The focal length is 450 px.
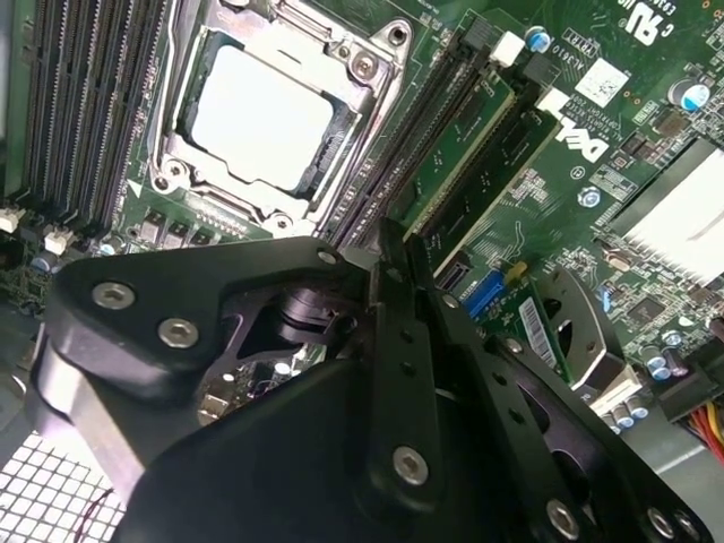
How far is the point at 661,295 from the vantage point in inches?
7.64

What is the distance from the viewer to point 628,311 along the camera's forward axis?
7.88 inches

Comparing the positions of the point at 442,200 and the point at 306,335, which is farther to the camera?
the point at 442,200

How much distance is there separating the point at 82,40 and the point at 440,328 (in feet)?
0.508

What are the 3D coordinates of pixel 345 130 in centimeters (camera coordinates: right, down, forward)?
(-0.5, -5.0, 16.0)

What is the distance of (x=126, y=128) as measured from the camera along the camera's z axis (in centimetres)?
17.0

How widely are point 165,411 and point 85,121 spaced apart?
0.147 m

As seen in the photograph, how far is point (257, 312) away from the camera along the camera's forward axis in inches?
3.98

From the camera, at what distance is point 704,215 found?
0.161m

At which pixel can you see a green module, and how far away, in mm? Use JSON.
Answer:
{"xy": [474, 147], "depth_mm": 142}

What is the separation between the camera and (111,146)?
0.573 feet

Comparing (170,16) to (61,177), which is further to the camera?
(61,177)

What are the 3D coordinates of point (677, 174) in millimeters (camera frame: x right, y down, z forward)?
(112, -33, 157)

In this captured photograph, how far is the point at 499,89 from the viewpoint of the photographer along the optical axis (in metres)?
0.136

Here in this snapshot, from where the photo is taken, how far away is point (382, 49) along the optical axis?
14.6 centimetres

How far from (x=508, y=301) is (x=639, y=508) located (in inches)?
4.08

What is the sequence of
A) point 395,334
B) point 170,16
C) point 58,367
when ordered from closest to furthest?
point 58,367
point 395,334
point 170,16

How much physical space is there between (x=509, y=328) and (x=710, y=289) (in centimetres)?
9.6
